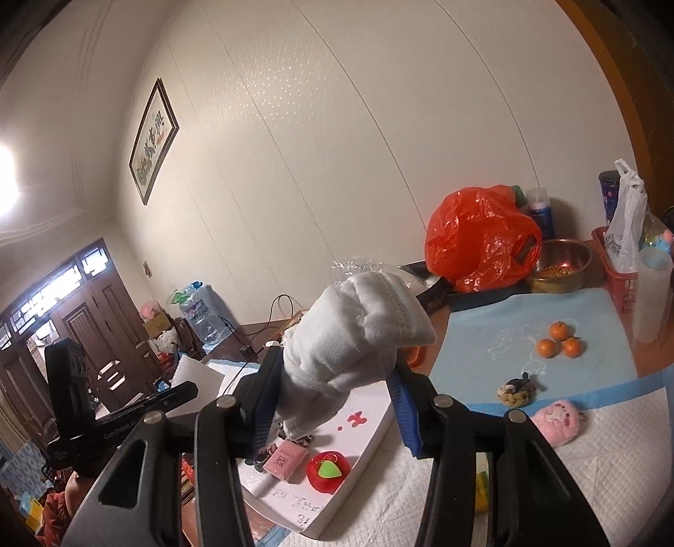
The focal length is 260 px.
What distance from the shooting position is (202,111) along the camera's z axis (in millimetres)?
973

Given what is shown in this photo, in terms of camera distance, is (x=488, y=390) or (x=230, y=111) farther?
(x=230, y=111)

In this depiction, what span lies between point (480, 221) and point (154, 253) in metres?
2.772

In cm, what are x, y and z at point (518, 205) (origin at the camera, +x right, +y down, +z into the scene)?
(45.1, -19.3, 49.9)

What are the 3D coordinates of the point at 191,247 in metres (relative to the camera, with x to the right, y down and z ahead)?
(-1.026, -0.265, 1.647)

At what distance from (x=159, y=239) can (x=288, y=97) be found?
1.891 m

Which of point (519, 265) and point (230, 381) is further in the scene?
point (230, 381)

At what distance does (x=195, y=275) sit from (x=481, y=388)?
1.976 m

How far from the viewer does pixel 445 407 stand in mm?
69

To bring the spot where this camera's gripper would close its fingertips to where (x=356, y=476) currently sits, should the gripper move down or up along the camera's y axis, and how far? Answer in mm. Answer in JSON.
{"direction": "down", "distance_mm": 238}

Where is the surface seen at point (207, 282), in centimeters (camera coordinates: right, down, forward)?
(-92.9, -1.9, 174.3)

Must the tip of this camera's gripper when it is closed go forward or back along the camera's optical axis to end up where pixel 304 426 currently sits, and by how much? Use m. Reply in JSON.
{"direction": "back", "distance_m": 0.026}

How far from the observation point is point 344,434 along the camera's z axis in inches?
16.06

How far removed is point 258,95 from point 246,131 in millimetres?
169

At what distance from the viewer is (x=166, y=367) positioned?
256.7 cm

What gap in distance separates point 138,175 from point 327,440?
246.5 centimetres

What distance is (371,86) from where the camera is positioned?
1.995ft

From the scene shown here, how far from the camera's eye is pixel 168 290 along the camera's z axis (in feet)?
7.999

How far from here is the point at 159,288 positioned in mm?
2653

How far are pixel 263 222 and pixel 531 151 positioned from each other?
1.073 metres

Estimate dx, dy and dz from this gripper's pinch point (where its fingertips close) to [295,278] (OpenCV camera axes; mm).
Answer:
(-181, -64, 1074)

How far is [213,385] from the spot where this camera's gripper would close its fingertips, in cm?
18.2

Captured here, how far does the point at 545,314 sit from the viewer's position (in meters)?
0.387

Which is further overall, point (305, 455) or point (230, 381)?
point (230, 381)

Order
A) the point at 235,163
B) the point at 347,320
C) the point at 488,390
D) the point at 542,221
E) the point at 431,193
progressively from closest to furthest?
the point at 347,320
the point at 488,390
the point at 542,221
the point at 431,193
the point at 235,163

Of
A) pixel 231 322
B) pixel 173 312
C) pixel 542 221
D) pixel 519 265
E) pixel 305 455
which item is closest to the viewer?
pixel 305 455

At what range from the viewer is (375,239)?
0.885 meters
